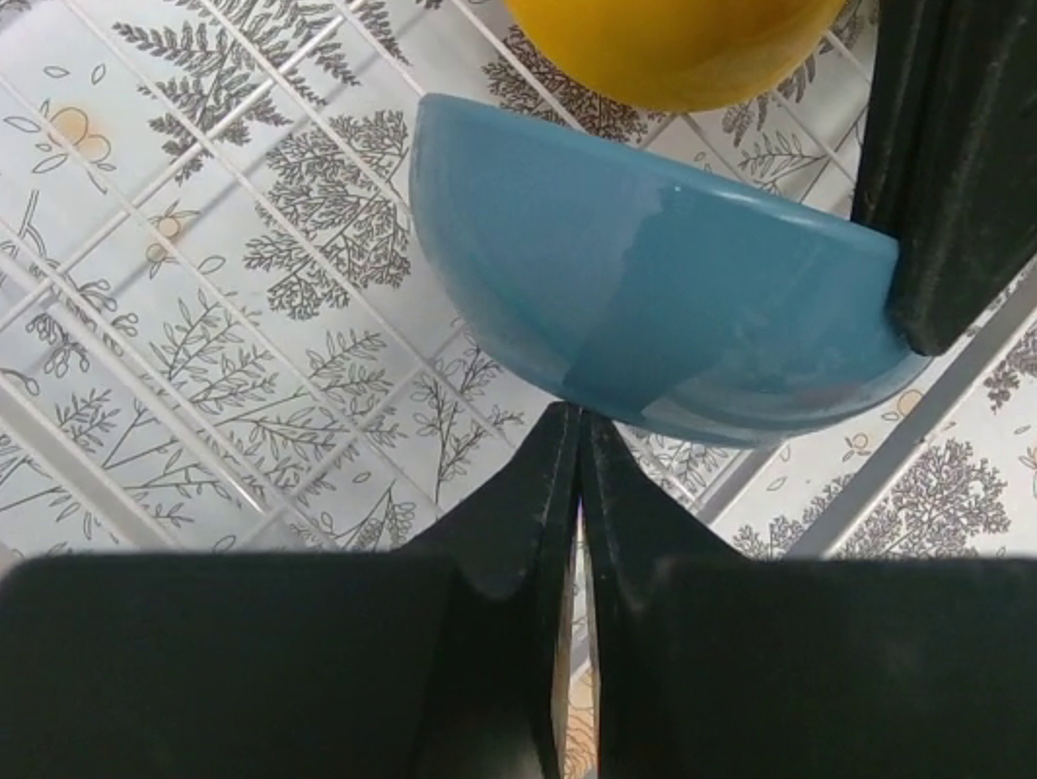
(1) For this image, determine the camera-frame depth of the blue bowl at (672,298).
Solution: approx. 109 mm
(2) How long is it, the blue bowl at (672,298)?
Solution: approx. 89 mm
